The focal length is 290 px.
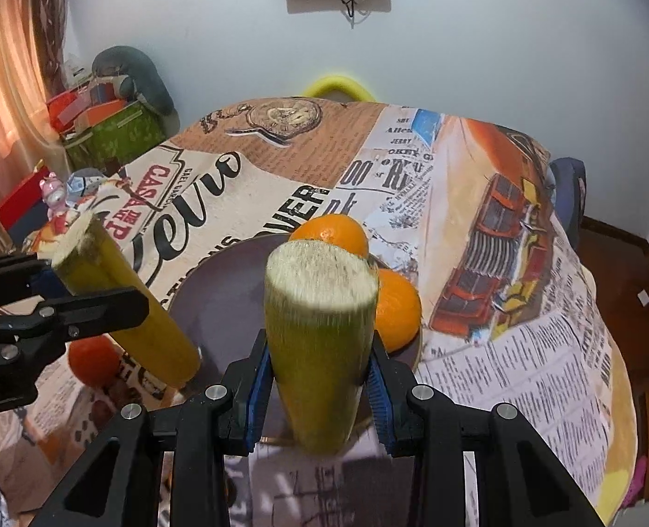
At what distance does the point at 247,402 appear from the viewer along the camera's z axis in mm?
73

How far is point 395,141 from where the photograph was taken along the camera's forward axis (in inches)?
15.48

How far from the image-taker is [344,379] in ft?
0.287

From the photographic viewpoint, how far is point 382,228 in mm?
295

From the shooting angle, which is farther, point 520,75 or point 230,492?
point 520,75

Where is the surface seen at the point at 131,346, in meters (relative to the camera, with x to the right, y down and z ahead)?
(-0.097, 0.042, 0.116)

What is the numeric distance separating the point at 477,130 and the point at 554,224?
7.50 inches

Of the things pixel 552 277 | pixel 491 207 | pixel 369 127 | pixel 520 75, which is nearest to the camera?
pixel 552 277

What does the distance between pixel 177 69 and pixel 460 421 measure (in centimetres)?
162.3

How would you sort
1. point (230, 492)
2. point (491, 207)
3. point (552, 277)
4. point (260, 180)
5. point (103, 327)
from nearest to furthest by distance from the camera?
1. point (103, 327)
2. point (230, 492)
3. point (552, 277)
4. point (491, 207)
5. point (260, 180)

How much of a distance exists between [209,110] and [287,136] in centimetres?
111.7

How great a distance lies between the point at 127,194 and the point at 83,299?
0.340m

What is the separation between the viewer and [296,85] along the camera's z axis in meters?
1.072

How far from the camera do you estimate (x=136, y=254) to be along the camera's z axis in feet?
0.879

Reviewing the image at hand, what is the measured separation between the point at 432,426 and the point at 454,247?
0.233 metres

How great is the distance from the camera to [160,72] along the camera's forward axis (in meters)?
1.069

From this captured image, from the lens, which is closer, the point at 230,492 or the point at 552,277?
the point at 230,492

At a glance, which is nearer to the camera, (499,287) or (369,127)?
(499,287)

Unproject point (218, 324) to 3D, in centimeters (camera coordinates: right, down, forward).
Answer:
(-8.3, 4.8, 21.2)

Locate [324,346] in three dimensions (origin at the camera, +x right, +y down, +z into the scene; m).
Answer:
(0.000, 0.022, 0.076)

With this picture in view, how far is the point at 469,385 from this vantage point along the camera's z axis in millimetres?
172

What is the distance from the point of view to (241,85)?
1.110 meters
